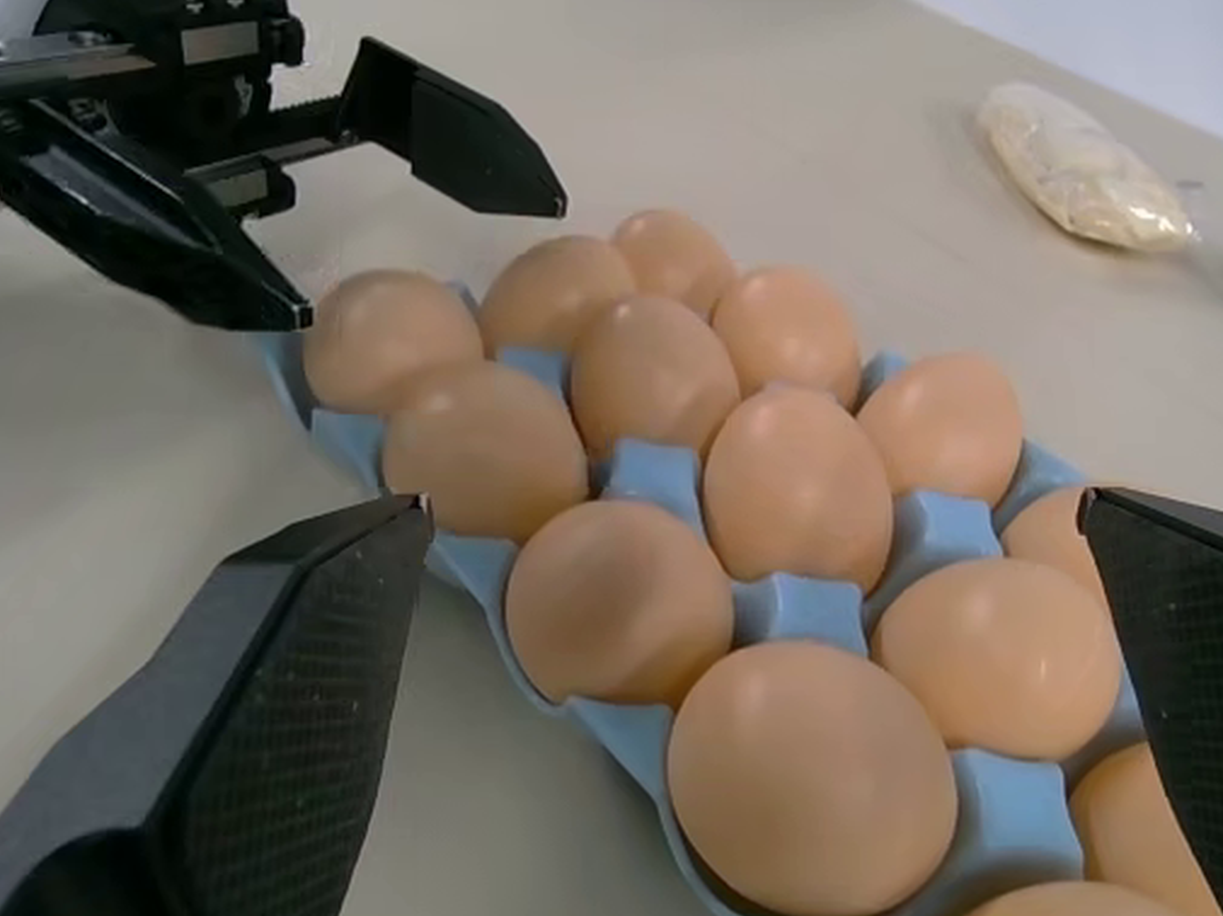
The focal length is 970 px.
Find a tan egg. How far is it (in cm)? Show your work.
Location: (810, 774)
Edge pixels: (704, 676), (916, 889)
Apparent size = sqrt((916 - 704)^2 + (889 - 676)^2) = 301 px
Real size ≈ 4.6 cm
Distance = focal length * real size / apparent size = 970 * 4.6 / 301 = 14.8 cm
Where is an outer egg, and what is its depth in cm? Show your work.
Location: (998, 643)
Edge pixels: (937, 573), (1084, 744)
Apparent size = sqrt((1084 - 937)^2 + (744 - 573)^2) = 225 px
Real size ≈ 4.0 cm
Distance = focal length * real size / apparent size = 970 * 4.0 / 225 = 17.2 cm
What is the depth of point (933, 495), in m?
0.218
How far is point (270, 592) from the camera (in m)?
0.072
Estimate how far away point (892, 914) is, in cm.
15.0
